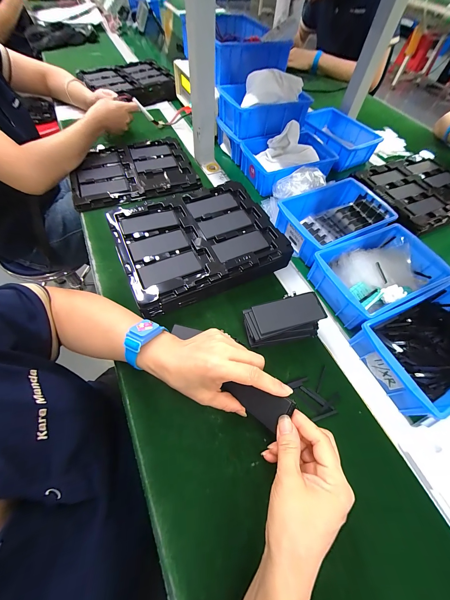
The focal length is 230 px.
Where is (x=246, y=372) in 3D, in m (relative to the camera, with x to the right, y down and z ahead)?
(0.022, 0.072, 0.234)

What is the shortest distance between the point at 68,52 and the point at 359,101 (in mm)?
1144

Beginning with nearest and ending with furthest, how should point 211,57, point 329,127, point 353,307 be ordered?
point 353,307
point 211,57
point 329,127

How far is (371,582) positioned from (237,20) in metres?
1.20

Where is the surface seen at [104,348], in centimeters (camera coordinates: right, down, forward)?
(-16.2, 6.4, 31.2)

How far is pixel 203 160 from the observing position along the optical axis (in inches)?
23.93

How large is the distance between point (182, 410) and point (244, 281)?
0.23m

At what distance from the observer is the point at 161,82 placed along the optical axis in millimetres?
755

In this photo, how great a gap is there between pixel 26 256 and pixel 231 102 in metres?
0.73

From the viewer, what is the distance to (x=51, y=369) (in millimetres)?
280

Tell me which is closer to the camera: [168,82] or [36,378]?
[36,378]

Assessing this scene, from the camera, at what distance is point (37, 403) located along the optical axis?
0.23 meters

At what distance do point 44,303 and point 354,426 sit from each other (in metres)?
0.44

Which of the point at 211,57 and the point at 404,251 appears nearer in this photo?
the point at 404,251

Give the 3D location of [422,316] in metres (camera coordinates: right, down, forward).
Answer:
(0.318, 0.026, 0.376)

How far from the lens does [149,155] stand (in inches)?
23.26

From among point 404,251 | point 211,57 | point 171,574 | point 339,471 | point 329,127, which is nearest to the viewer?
point 339,471

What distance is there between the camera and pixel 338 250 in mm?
410

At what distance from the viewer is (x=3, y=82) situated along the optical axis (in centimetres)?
62.9

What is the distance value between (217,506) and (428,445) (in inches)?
10.95

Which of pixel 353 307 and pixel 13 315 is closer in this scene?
pixel 13 315

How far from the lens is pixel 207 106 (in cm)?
61.7

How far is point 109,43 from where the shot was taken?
3.908ft
